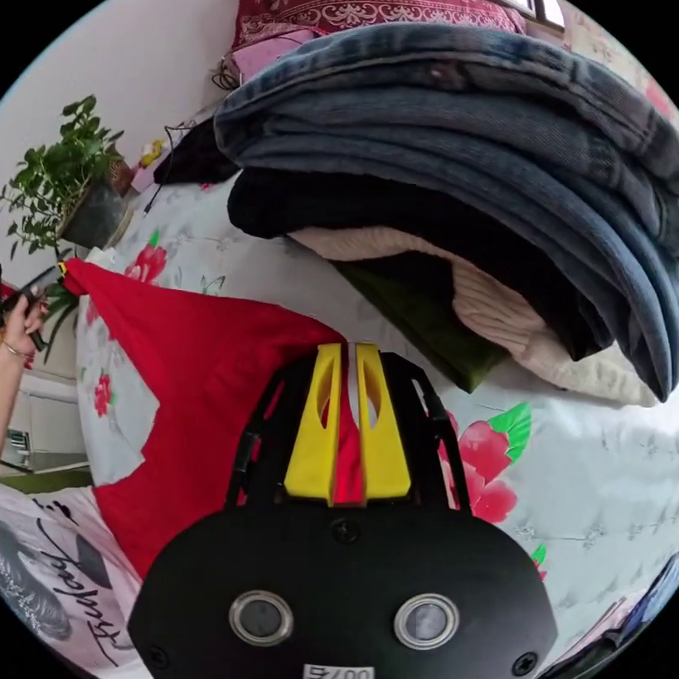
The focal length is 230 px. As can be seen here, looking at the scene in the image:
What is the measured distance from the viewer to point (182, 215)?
33.8 cm

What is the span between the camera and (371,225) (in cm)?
14.8

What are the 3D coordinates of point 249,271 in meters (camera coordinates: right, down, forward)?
(-0.104, -0.079, 0.252)

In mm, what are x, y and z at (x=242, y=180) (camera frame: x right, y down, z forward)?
(-80, -133, 159)

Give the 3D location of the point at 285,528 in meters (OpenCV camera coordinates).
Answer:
(-0.012, 0.043, 0.042)

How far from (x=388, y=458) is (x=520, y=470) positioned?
17.0 centimetres

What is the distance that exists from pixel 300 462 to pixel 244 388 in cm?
16.0

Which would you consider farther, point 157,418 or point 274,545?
point 157,418

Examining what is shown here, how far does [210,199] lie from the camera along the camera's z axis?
1.072ft

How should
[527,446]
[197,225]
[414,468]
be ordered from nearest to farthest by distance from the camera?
1. [414,468]
2. [527,446]
3. [197,225]

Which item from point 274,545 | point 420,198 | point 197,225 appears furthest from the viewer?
point 197,225

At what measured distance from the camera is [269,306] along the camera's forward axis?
0.221 m

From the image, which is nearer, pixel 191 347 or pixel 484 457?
pixel 484 457

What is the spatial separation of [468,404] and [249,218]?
246mm

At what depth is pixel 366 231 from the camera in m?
0.162

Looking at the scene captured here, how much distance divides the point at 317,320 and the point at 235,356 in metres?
0.087

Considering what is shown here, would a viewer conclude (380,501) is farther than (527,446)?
No

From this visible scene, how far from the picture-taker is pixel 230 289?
9.88 inches

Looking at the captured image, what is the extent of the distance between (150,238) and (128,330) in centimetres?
22.1

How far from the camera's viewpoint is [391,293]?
0.194 metres

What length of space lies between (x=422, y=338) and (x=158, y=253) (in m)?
0.436

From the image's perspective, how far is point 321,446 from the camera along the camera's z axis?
6.9cm

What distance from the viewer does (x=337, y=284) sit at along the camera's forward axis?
0.222 meters
